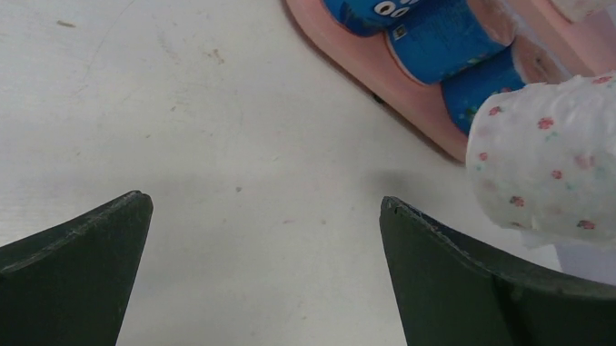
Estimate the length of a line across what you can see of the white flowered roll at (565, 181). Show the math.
Real span ≈ 10.3 cm
Edges: (565, 83), (565, 240)
Span in pixels = 240 − 83 = 157 px
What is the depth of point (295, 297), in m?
0.334
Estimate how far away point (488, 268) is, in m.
0.080
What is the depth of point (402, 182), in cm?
46.2
